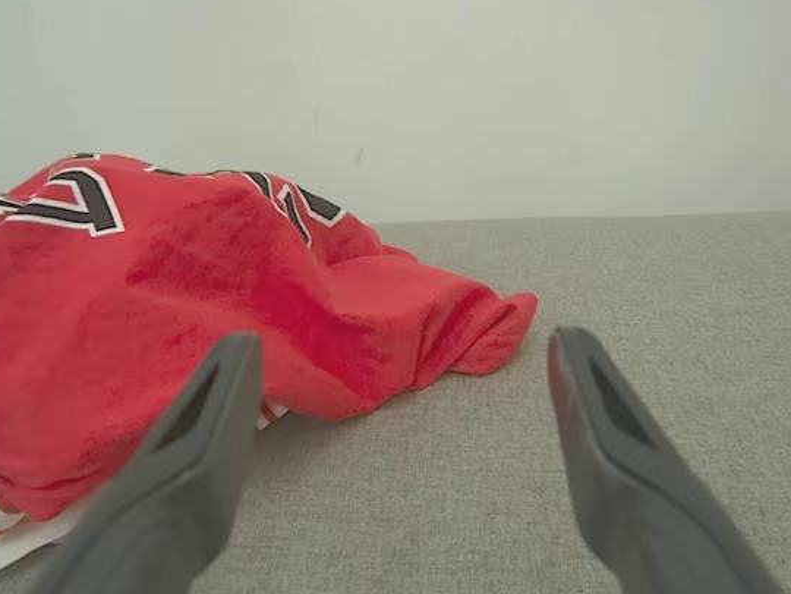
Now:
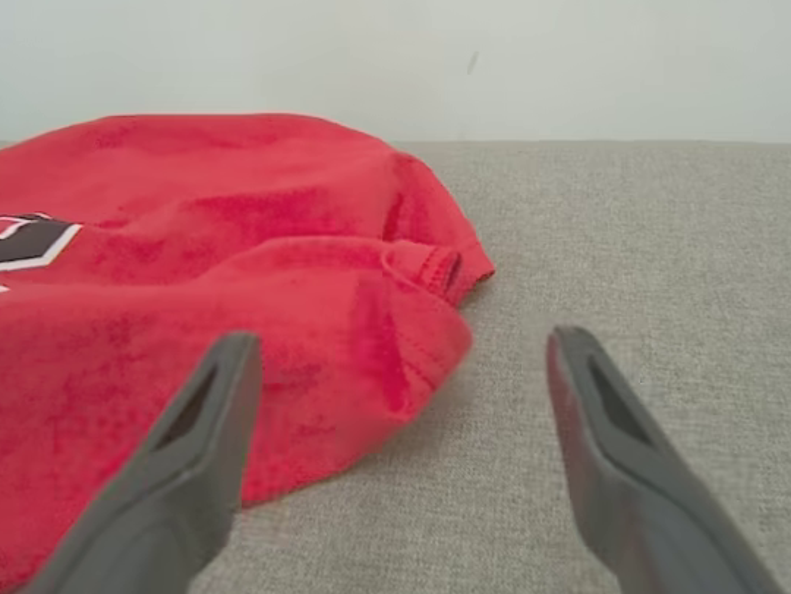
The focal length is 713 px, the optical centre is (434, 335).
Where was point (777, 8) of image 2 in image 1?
[605, 107]
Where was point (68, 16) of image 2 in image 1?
out of view
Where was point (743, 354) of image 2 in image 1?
[540, 378]
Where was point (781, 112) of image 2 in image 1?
[619, 190]
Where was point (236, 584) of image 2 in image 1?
hidden
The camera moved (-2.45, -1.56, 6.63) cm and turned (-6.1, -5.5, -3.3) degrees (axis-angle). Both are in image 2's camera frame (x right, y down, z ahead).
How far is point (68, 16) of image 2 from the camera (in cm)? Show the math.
Match in image 1: out of view, so can't triangulate
Estimated depth ≈ 57.6 cm
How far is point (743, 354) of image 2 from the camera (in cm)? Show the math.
Match in image 1: (540, 378)
Lens distortion: small
Without the rotation = (540, 378) rotated by (6.1, 5.5, 3.3) degrees = (611, 310)
Parallax in x = 611 − 743 = -132 px
Pixels from centre = 611 − 434 = 177 px
Depth = (focal length × move right − pixels from centre × move ahead) / parallax = (713 × (-2.45) − 177 × 6.63) / (-132) = (-1746.85 − 1173.51) / (-132) = -2920.36 / (-132) = 22.1 cm
